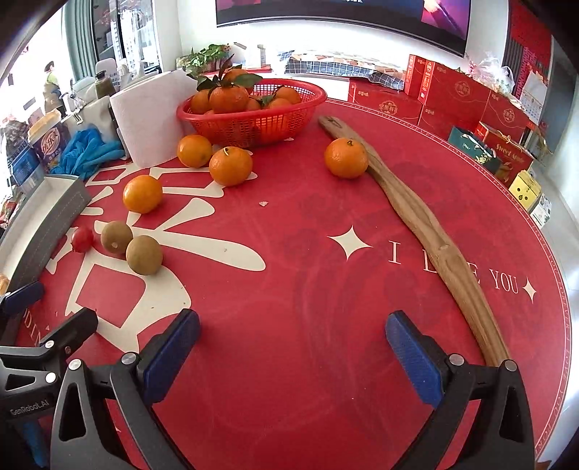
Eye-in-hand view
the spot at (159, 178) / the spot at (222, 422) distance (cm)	21.8
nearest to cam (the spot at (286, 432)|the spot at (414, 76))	spot at (286, 432)
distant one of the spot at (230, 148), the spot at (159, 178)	spot at (159, 178)
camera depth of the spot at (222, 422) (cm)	8.0
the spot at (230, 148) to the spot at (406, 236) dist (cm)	15.1
